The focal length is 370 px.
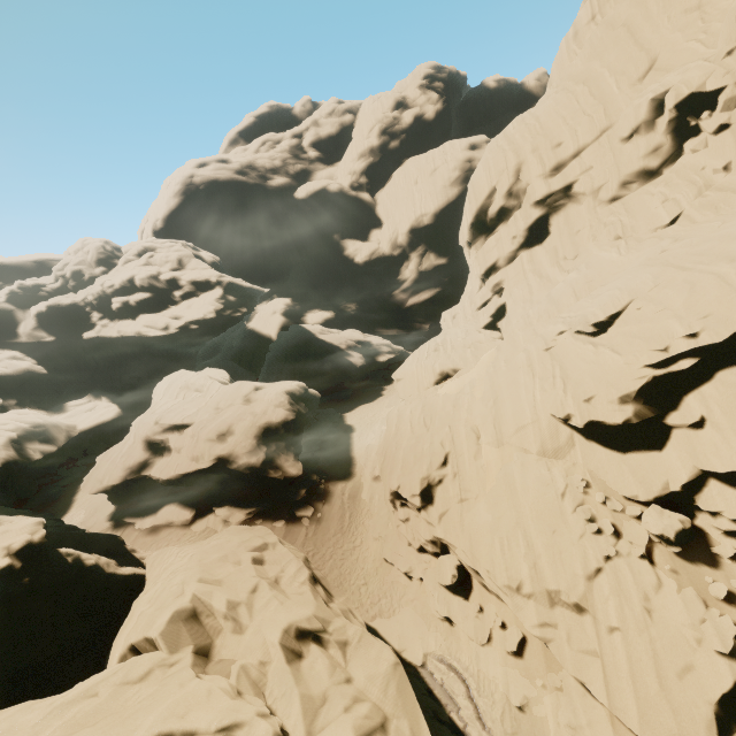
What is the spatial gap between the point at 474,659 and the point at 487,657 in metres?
0.52

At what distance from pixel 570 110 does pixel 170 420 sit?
38.8 metres

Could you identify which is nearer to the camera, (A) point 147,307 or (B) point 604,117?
(B) point 604,117

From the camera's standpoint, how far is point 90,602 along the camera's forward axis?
1372 cm

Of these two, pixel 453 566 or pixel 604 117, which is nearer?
pixel 453 566

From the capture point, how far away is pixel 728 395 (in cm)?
1229

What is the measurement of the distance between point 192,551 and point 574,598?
560 inches

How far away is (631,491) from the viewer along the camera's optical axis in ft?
45.9

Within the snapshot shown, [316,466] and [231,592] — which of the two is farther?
[316,466]

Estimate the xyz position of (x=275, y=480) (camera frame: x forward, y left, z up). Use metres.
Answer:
(25.22, 6.34, -7.68)

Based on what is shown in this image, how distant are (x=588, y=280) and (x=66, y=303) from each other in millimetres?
59747

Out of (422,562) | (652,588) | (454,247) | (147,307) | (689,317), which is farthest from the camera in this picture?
(454,247)

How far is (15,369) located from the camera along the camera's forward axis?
4256 centimetres

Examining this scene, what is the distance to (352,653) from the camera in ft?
38.1

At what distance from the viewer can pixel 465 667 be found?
47.2 ft

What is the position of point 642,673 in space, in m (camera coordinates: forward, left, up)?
(11.23, -8.37, -9.31)

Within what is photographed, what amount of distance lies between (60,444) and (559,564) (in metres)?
43.3

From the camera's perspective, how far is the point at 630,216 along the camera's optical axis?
2273 cm

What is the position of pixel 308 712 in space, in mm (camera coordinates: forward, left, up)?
(9375, 1509, -8774)

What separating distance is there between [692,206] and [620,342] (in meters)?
10.1

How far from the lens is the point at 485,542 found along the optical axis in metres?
15.4

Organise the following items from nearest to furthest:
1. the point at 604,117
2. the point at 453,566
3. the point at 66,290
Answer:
the point at 453,566 < the point at 604,117 < the point at 66,290

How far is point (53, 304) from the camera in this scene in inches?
1914
